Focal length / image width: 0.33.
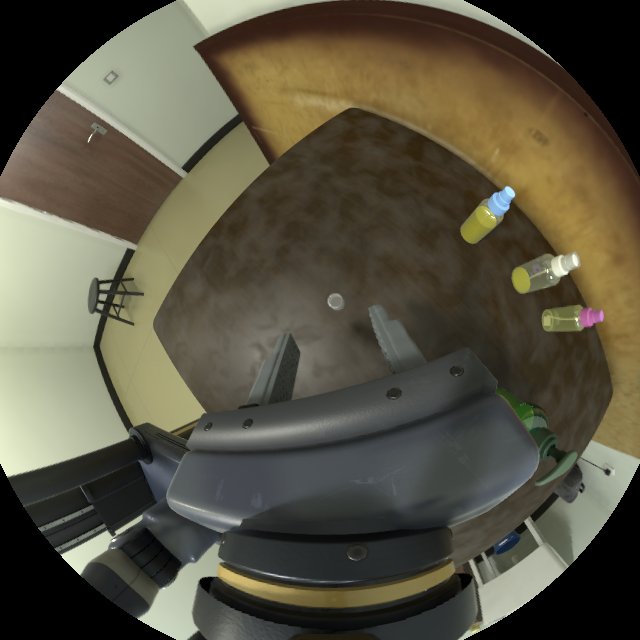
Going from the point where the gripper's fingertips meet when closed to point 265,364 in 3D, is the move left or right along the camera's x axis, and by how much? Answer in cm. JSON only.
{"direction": "left", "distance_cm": 4.3}

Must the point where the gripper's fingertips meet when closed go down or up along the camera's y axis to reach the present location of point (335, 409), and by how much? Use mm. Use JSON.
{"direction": "down", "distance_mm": 19}

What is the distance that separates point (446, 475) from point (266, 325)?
0.863 ft

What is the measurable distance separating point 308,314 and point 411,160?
288mm

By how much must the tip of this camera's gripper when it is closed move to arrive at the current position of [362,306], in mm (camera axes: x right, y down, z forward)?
(41, -25, 93)

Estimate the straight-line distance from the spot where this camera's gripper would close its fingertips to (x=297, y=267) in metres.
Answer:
0.141

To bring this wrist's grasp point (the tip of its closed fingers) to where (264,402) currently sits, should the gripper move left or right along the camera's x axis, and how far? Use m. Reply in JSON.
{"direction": "left", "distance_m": 0.036}

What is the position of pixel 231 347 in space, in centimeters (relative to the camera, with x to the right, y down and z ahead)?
(-12.7, 3.9, 28.3)

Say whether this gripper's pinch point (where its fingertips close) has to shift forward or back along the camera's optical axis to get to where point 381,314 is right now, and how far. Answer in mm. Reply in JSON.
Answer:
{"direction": "back", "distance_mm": 27}

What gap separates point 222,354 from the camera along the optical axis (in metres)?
0.286

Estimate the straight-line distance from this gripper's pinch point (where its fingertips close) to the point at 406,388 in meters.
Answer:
0.101

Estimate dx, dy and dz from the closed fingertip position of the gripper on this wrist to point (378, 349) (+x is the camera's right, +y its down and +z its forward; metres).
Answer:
(0.060, 0.026, 0.086)

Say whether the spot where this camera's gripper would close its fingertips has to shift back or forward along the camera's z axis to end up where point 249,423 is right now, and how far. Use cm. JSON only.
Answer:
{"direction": "back", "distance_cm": 9.0}

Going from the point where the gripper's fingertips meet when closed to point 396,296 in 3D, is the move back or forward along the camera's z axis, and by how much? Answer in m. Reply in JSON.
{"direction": "forward", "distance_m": 0.085}

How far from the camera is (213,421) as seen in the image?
7.2 centimetres

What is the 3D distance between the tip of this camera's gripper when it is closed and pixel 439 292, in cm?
16.1

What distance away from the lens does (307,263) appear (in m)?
0.265

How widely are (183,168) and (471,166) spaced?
6.977ft

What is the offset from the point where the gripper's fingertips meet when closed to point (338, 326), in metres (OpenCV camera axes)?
(0.013, -0.001, 0.098)

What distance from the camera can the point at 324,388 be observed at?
0.253 meters
